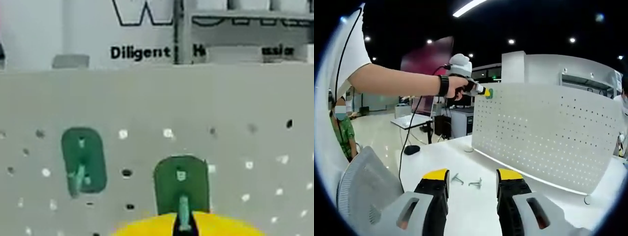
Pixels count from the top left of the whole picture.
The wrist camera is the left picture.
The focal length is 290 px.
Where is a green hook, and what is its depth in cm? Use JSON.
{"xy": [181, 188], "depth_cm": 12.3}
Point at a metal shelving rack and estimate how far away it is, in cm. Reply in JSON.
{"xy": [268, 15], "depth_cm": 207.0}
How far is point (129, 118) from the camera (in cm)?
16.3
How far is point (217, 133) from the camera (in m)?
0.171
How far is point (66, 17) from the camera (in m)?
2.427
